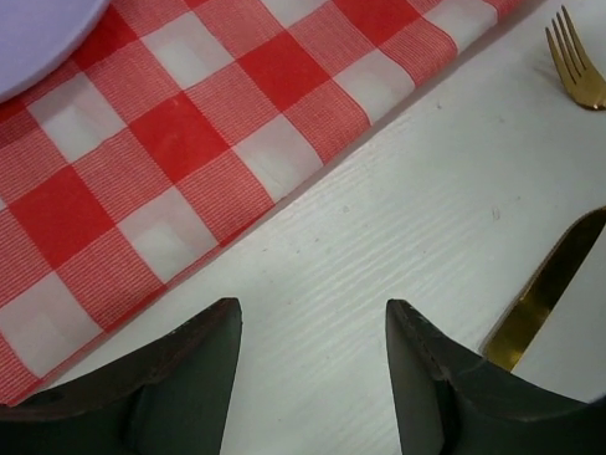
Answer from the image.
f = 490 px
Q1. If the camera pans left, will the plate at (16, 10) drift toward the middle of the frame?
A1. yes

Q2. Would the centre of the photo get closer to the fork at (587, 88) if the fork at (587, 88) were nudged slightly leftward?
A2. yes

